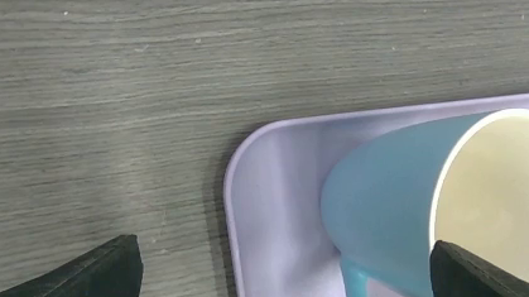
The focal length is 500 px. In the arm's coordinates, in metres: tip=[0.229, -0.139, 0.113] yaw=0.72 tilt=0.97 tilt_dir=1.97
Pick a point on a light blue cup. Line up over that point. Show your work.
Light blue cup: pixel (495, 183)
Spot straight below the gripper: (201, 229)
Offset right in the picture ~ 0.113 m
Offset up in the picture ~ 0.022 m
Picture right, in the arm's axes = (cos(yaw), sin(yaw)) = (cos(0.72), sin(0.72)) = (0.752, 0.659)
Picture up, in the arm's axes = (-sin(yaw), cos(yaw)) = (-0.659, 0.752)
Move = offset right * picture right + offset up * picture up = 0.113 * (0.752, 0.659) + 0.022 * (-0.659, 0.752) = (0.070, 0.091) m
New position = tip + move = (0.229, -0.139) + (0.070, 0.091) = (0.299, -0.048) m
Distance to move = sqrt(0.070**2 + 0.091**2) = 0.115 m
Lined up before the move (within 0.02 m)? 0.115 >= 0.02, so no
